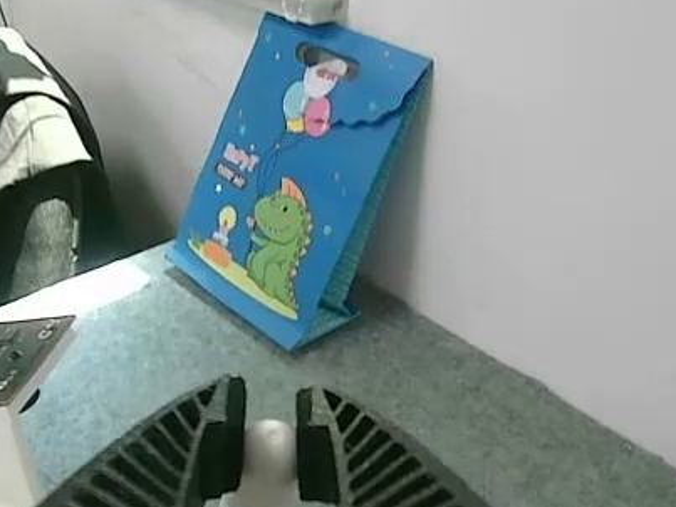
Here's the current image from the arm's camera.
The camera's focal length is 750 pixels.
**how far away is the surface at <123, 209> from the surface at <277, 148>
Use a full sentence.**
As the crow flies, the surface at <277, 148> to the surface at <123, 209> is 20.4 in.

**what is distance of the surface at <319, 150> to the camera
Use a full sentence.**
The camera is separated from the surface at <319, 150> by 25.3 in.

**what's the gap in depth from the surface at <644, 380> to the surface at <277, 148>
Use a full sentence.**
Depth-wise, the surface at <277, 148> exceeds the surface at <644, 380> by 4.8 in.

